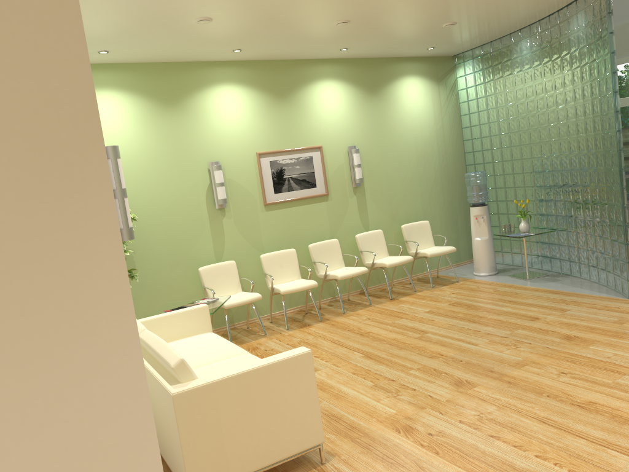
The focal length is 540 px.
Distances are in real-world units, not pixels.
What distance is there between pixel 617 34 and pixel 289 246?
256 inches

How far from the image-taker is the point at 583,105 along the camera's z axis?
253 inches

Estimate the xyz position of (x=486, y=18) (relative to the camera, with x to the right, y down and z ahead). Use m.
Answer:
(2.05, -2.60, 6.51)

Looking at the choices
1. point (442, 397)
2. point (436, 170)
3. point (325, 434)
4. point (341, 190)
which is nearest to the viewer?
point (325, 434)

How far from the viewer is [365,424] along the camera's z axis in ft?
12.7

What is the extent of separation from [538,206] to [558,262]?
0.82 metres

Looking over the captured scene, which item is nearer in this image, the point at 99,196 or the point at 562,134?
the point at 99,196

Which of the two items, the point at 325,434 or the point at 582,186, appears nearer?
the point at 325,434

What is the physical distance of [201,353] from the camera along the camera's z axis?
4.31 metres

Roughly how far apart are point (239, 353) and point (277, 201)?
10.7 feet

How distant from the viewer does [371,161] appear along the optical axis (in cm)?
797

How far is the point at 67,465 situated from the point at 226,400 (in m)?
0.96

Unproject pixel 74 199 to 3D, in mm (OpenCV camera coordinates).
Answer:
(-996, -151, 2256)

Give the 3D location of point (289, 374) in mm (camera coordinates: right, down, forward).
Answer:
(-152, 827, 3252)

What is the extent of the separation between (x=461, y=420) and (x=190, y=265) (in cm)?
400

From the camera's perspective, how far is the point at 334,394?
4.45 meters

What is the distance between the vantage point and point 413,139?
8338 mm

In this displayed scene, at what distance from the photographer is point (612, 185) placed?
5.98m

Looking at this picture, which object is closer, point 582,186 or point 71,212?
point 71,212

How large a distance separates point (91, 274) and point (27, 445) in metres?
0.72

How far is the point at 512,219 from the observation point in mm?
8183

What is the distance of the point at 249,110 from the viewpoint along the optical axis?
7008 millimetres

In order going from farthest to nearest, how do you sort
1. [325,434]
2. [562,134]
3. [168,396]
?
[562,134] → [325,434] → [168,396]
